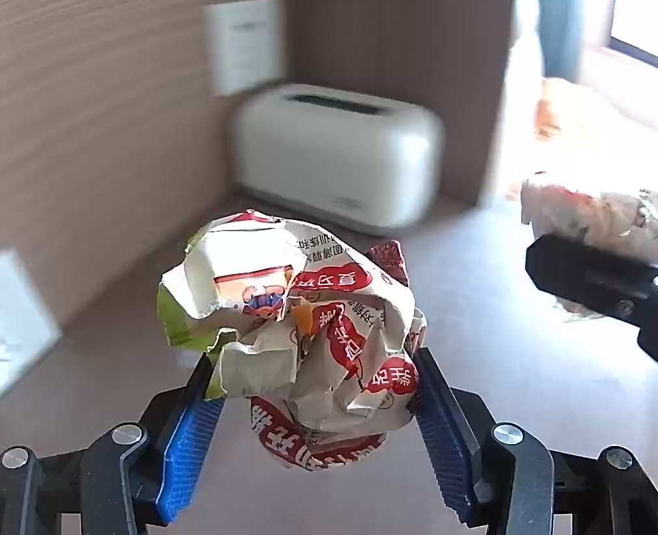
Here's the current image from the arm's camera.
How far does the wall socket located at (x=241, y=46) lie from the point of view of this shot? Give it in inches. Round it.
12 inches.
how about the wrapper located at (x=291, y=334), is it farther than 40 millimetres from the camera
Yes.
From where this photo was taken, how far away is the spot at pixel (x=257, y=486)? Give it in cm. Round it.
18 centimetres.
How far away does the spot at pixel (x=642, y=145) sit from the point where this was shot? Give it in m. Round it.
1.31 metres.
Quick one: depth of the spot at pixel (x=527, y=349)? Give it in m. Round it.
0.25 metres.
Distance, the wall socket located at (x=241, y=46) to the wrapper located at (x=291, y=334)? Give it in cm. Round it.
32 centimetres.
